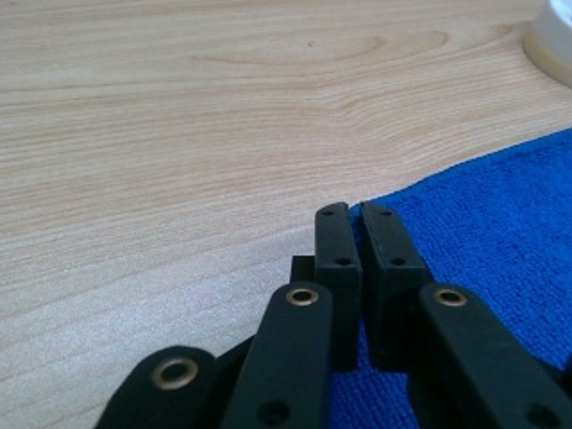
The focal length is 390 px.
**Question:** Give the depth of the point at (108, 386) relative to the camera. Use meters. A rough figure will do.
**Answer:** 0.10

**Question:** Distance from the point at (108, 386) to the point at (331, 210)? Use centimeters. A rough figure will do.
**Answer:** 7

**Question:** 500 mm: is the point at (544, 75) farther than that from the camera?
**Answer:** No.

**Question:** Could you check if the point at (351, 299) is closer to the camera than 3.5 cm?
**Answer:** No.

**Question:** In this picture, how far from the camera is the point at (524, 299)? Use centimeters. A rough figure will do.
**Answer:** 10

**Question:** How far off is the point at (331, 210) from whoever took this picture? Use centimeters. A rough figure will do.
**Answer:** 10

